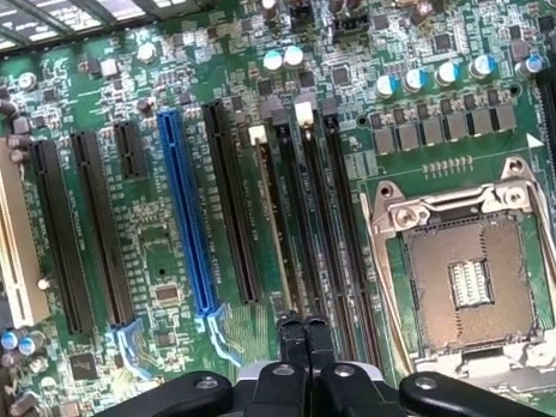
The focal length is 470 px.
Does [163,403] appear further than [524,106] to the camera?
No

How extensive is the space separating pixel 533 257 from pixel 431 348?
5.9cm

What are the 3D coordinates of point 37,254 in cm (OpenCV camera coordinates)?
(-11.3, 2.2, 21.9)

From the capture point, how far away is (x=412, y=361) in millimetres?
210

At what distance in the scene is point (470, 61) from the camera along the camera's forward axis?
204 millimetres

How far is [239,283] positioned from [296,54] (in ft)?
0.331

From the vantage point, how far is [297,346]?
136mm

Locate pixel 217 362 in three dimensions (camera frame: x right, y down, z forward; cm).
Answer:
(-2.8, 7.1, 21.8)

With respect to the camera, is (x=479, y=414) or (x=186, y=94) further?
(x=186, y=94)

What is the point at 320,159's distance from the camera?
20.5cm

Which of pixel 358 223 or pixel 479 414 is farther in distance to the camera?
pixel 358 223

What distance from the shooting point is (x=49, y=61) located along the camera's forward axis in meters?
0.213

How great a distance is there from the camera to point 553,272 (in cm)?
20.7

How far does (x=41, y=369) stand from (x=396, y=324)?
16.7 centimetres

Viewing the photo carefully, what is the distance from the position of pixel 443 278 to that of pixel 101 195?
0.156m

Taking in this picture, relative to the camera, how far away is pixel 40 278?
0.215 m

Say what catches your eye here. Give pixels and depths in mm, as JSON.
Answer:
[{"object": "motherboard", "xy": [171, 88], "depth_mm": 211}]

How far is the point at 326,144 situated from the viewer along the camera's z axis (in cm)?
20.4
